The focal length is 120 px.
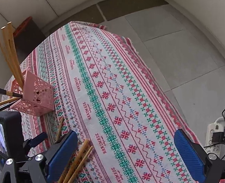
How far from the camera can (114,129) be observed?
0.212 m

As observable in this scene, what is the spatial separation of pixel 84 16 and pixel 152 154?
41.23 inches

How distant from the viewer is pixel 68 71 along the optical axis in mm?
300

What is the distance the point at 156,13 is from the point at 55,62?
2.291 ft

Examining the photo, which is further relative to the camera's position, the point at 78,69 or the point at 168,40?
the point at 168,40

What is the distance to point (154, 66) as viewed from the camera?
1.699 feet

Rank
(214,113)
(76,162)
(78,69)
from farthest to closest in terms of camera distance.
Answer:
(214,113)
(78,69)
(76,162)

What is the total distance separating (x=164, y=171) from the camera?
0.157 metres

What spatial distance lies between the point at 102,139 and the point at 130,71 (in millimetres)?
143

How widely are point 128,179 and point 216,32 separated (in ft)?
2.156

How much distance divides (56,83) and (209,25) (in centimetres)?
68.3

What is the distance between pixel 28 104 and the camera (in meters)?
0.208

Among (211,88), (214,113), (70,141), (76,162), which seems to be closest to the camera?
(70,141)

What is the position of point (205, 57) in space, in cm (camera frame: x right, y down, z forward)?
(44.4, -17.4, 45.4)

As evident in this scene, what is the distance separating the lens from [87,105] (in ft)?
0.809

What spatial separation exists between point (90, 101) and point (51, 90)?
11.9cm

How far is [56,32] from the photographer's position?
0.390 meters

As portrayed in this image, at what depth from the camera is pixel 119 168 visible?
7.24 inches

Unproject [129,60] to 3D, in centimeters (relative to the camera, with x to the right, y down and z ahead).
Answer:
(3.6, -6.8, 25.8)

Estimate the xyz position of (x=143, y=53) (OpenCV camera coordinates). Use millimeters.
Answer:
(147, -189, 561)

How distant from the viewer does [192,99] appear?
1.364 feet

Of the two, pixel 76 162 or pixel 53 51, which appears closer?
pixel 76 162
